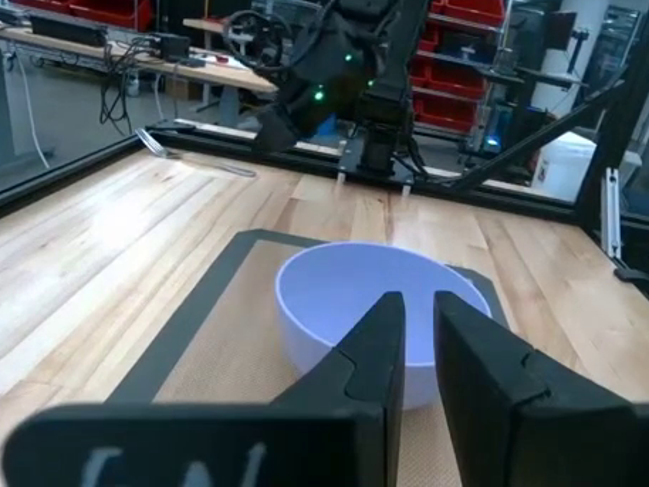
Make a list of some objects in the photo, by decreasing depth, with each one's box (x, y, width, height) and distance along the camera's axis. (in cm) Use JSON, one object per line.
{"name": "red storage bin", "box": [416, 97, 60, 36], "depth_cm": 352.0}
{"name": "red storage bin", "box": [427, 64, 57, 35], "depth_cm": 350.4}
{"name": "lavender plastic bowl", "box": [276, 243, 214, 166], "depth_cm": 35.9}
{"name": "gray placemat", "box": [107, 230, 401, 173], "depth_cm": 30.4}

